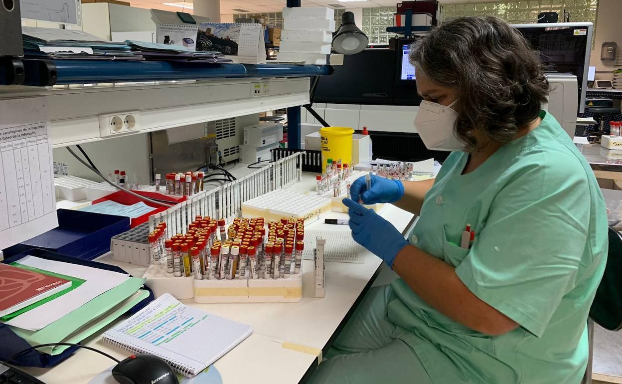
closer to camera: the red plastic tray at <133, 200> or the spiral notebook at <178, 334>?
The spiral notebook.
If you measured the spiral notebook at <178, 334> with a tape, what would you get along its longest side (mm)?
231 mm.
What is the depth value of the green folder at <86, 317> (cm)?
100.5 cm.
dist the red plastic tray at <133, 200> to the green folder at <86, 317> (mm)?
521 mm.
